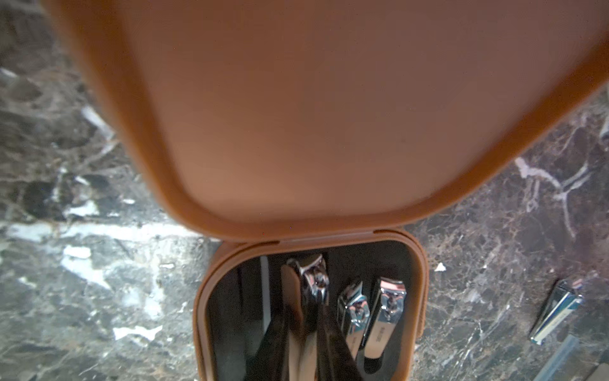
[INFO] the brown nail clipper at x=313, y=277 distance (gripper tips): 2.0 centimetres
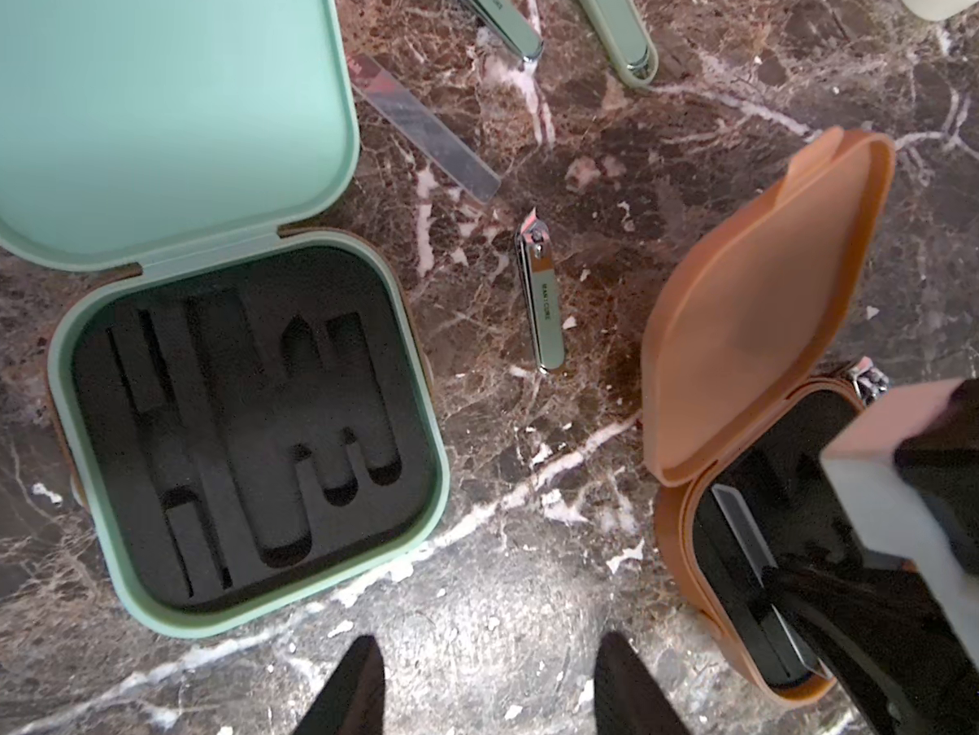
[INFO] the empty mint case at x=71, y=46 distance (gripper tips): 16.7 centimetres
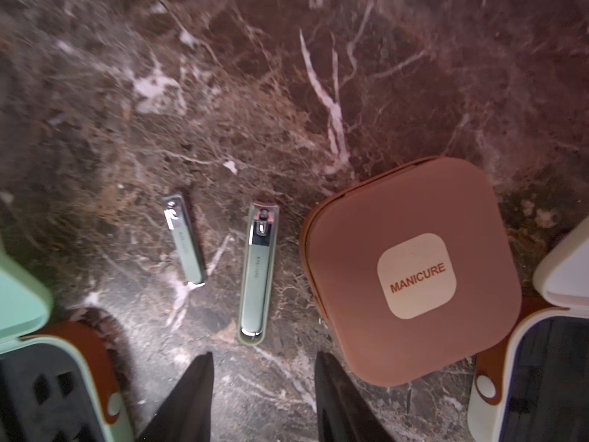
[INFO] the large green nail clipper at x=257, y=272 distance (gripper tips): 6.2 centimetres
